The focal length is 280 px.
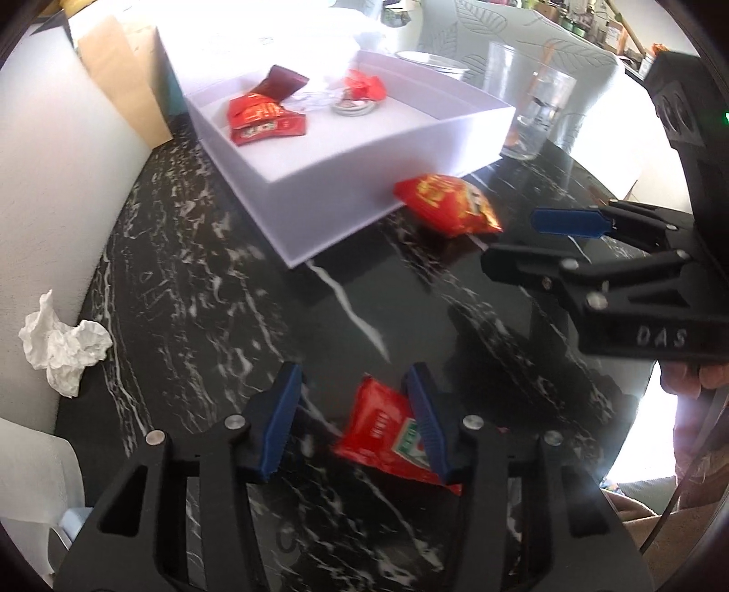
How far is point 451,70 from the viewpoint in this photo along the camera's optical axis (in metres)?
0.24

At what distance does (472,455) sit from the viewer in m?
0.06

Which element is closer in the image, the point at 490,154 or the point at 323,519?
the point at 323,519

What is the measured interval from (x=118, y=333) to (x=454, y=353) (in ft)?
0.68

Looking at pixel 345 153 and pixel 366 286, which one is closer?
pixel 345 153

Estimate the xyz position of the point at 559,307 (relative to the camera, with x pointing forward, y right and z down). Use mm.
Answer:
(146, 132, 9)

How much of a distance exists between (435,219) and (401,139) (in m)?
0.05

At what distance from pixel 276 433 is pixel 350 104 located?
0.29m

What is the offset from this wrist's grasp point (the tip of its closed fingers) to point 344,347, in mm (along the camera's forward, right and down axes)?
(5, -5, -8)

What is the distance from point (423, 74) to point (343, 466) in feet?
1.12

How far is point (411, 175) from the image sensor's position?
16.4 cm

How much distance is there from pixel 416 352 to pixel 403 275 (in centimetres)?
4.5

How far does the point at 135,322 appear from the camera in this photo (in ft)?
0.45

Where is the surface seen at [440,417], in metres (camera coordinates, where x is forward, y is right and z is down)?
(0.079, 0.027, 0.039)

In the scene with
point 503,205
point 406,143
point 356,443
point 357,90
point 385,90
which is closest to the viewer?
point 356,443

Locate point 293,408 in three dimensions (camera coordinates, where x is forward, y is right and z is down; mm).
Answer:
(100, -24, 45)

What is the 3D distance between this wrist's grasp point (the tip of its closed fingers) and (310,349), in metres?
0.02

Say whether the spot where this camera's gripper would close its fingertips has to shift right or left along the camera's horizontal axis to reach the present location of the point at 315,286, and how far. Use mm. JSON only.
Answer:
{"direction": "left", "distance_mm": 22}

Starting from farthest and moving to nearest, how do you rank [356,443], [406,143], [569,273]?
[406,143] → [356,443] → [569,273]

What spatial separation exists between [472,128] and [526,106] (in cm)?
8.0

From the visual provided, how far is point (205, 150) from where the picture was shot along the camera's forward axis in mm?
230

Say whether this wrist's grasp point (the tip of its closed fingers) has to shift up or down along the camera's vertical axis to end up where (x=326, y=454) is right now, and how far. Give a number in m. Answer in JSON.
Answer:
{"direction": "down", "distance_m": 0.037}

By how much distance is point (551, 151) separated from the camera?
25.2 cm

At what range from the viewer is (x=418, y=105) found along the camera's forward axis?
25.8 centimetres

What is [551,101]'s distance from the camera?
0.15 m

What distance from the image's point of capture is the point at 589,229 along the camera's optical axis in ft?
0.42

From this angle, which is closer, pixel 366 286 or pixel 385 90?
pixel 366 286
